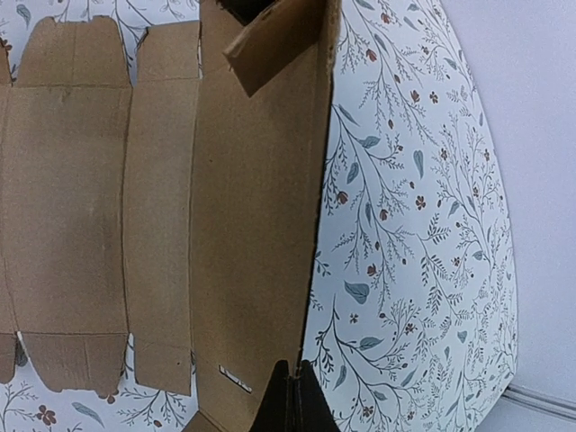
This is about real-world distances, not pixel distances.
Straight-line distance, the point at (159, 115) to the point at (548, 121): 49.2 cm.
Along the camera's viewing axis, the point at (159, 115) is 20.1 cm out.
The z-distance from the camera to the point at (41, 332) is 15.8 cm.
The point at (291, 377) and the point at (163, 157) sit about 17.8 cm from each other.
Between the point at (163, 157) and the point at (548, 121), the one that lies farther from the camera is the point at (548, 121).
